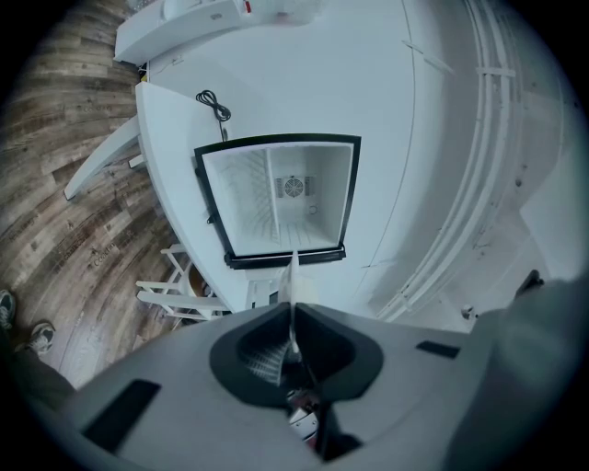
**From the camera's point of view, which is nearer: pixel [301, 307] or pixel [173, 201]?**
Pixel [301, 307] is closer.

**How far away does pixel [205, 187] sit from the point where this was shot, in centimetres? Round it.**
It's 36 cm away.

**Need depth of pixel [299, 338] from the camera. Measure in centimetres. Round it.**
It's 10 cm away.

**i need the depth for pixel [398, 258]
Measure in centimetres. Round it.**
182 cm, roughly.

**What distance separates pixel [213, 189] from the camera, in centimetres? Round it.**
Around 37 cm.

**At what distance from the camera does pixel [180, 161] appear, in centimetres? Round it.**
About 27 cm.

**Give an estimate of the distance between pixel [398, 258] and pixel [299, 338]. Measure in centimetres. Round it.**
Around 236 cm.

